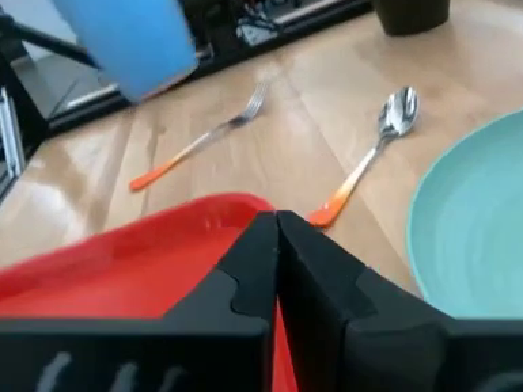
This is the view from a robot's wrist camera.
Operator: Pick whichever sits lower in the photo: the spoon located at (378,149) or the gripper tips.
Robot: In the photo, the gripper tips appear lower than the spoon located at (378,149).
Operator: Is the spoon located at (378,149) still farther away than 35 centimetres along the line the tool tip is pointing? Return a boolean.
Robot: False
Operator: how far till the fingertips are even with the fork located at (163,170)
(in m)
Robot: Roughly 0.349 metres ahead of the tips.
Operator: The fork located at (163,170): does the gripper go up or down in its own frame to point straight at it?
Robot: In the gripper's frame, the vertical direction toward the fork located at (163,170) is down.
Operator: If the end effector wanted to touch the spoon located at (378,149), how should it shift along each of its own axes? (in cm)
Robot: It's 11.2 centimetres right, 6.9 centimetres down and 25.0 centimetres forward.
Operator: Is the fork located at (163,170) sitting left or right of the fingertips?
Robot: Looks like left.
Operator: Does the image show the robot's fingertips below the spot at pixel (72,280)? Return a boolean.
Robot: False.
